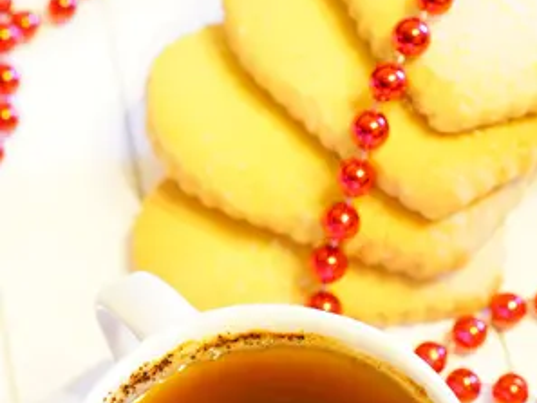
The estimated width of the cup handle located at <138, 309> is 12 mm.
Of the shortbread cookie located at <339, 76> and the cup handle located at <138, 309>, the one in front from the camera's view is the cup handle.
